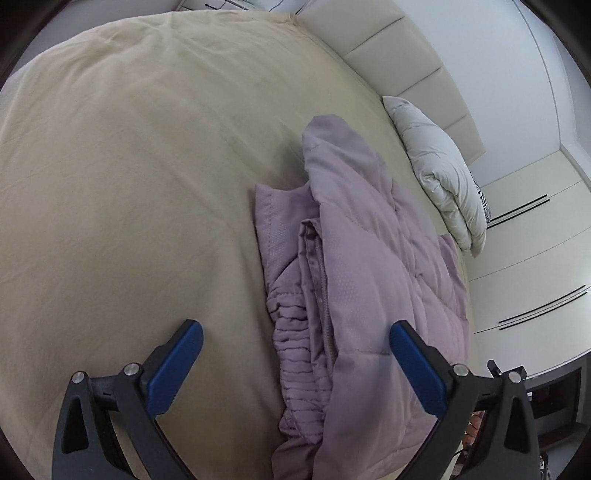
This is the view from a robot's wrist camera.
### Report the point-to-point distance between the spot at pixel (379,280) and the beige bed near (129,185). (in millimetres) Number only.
156

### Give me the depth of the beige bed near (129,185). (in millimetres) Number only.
101

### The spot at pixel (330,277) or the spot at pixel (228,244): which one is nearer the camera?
spot at pixel (330,277)

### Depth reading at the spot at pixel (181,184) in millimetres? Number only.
125

